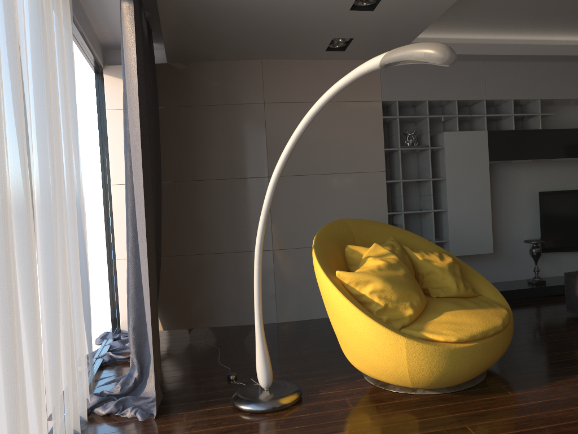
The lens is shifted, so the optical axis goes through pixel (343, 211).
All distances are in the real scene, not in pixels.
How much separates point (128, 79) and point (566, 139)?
4.47 meters

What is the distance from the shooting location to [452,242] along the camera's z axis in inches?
201

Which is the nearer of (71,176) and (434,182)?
(71,176)

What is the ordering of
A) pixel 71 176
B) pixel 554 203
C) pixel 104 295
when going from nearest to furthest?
pixel 71 176
pixel 104 295
pixel 554 203

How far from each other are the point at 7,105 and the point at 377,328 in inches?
73.2

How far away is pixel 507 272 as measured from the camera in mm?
5675

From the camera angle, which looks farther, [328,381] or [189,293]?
[189,293]

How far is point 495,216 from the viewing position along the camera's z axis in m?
5.63

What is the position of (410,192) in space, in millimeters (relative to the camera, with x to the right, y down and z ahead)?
(721, -213, 5389)

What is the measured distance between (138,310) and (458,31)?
3.73 metres

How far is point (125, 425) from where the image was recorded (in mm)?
2660

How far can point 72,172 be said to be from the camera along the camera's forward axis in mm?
2663

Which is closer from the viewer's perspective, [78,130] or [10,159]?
[10,159]

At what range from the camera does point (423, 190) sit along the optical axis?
5259 millimetres

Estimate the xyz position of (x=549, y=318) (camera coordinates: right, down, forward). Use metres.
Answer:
(1.81, 0.93, 4.37)

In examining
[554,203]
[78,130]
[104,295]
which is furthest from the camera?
[554,203]

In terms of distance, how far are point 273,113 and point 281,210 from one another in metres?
0.92

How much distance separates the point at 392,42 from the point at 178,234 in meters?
2.64

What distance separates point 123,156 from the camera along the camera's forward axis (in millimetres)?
4629

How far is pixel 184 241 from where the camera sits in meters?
4.68

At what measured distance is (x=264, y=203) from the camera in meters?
2.78

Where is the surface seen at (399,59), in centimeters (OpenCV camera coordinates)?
(24, -64, 209)

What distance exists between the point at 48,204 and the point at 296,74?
2984mm
